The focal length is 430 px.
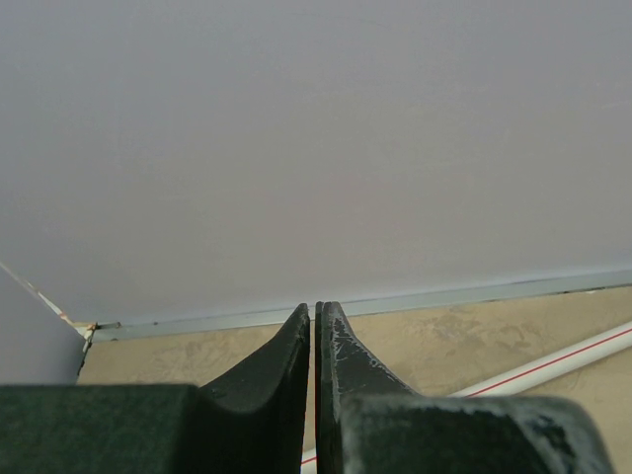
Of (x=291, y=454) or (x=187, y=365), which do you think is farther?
(x=187, y=365)

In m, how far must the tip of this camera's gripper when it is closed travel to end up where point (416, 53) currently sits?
0.28

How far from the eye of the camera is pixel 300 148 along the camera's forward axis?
0.41 metres

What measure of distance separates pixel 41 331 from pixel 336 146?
47.8 centimetres

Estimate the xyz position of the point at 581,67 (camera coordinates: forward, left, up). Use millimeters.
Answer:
(348, -228, 145)

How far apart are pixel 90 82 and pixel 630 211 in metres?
0.58

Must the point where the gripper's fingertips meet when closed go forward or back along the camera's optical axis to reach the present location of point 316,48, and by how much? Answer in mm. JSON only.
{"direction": "forward", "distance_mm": 194}

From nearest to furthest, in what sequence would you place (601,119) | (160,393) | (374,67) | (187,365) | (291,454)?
(160,393) < (291,454) < (374,67) < (601,119) < (187,365)

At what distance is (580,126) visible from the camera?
0.39 meters

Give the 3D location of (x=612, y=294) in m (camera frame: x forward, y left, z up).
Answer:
(0.524, -0.386, -0.075)

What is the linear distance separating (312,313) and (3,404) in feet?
1.87

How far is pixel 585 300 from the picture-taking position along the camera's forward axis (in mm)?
525

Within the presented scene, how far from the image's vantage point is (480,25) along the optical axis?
0.33 metres

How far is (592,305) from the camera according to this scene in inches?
20.42

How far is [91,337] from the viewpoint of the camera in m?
0.63

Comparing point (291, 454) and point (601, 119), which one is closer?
point (291, 454)

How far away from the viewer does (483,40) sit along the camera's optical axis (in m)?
0.34

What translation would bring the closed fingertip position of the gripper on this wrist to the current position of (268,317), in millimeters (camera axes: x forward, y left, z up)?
(446, 68, -85)

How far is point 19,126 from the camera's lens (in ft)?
1.31

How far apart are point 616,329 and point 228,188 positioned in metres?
0.47

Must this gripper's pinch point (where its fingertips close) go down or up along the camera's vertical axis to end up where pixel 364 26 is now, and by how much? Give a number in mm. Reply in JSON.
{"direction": "up", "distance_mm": 190}

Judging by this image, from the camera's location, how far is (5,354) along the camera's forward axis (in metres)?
0.53

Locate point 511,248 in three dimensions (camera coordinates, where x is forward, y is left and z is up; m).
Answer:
(0.516, -0.245, -0.014)

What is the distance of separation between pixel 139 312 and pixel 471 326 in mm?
457

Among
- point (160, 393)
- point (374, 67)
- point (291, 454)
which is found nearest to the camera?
point (160, 393)

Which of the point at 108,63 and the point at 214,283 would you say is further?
the point at 214,283

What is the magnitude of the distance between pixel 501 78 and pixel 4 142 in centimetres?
45.5
